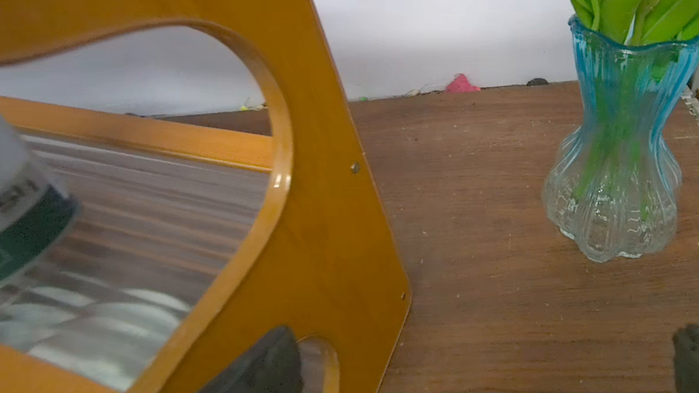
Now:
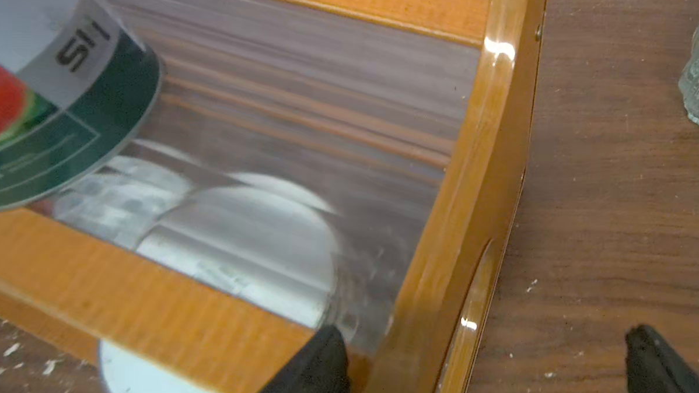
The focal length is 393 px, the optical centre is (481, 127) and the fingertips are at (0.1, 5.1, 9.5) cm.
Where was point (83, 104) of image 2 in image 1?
[3, 235]
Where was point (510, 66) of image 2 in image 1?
[285, 188]
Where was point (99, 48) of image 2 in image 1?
[27, 197]
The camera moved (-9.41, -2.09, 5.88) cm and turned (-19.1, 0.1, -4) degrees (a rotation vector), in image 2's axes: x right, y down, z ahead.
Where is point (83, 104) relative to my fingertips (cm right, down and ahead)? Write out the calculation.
Same point in image 1: (3, 235)
Lens distortion: small
With the camera's turn undone = (3, 235) rotated by (19.1, -0.1, 4) degrees = (9, 69)
Shift in x = 9 − 83 = -74 px
Pixels from centre = 9 − 481 = -472 px
Depth = (focal length × move right − pixels from centre × move ahead) / shift = (393 × (-9.41) − (-472) × 5.88) / (-74) = (-3698.13 − (-2775.36)) / (-74) = -922.77 / (-74) = 12.5 cm
Right of the camera = (x − centre x) × depth / focal length = (83 − 481) × 12.5 / 393 = -12.7 cm
Down from the camera = (y − centre y) × depth / focal length = (104 − 127) × 12.5 / 393 = -0.7 cm
From the fingertips = (right, down, depth) − fingertips = (-12.7, -0.7, 12.5) − (0.1, 5.1, 9.5) = (-12.8, -5.8, 3.0) cm
Between the fingers? no
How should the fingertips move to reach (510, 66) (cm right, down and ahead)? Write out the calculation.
Same point in image 1: (285, 188)
Lens distortion: small
With the camera's turn undone = (285, 188) rotated by (19.1, -0.1, 4) degrees = (283, 42)
Shift in x = 283 − 510 = -227 px
Pixels from centre = 283 − 481 = -198 px
Depth = (focal length × move right − pixels from centre × move ahead) / shift = (393 × (-9.41) − (-198) × 5.88) / (-227) = (-3698.13 − (-1164.24)) / (-227) = -2533.89 / (-227) = 11.2 cm
Right of the camera = (x − centre x) × depth / focal length = (510 − 481) × 11.2 / 393 = 0.8 cm
Down from the camera = (y − centre y) × depth / focal length = (66 − 127) × 11.2 / 393 = -1.7 cm
From the fingertips = (right, down, depth) − fingertips = (0.8, -1.7, 11.2) − (0.1, 5.1, 9.5) = (0.7, -6.8, 1.7) cm
Between the fingers? no
